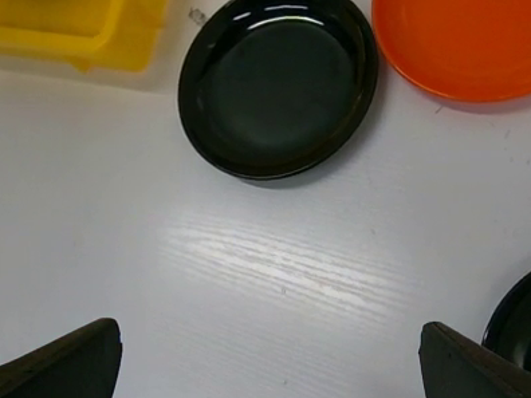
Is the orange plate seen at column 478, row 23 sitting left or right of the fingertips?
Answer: Right
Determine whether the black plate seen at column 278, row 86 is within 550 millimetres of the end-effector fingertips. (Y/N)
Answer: Y
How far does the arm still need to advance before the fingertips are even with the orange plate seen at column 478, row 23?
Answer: 264 millimetres
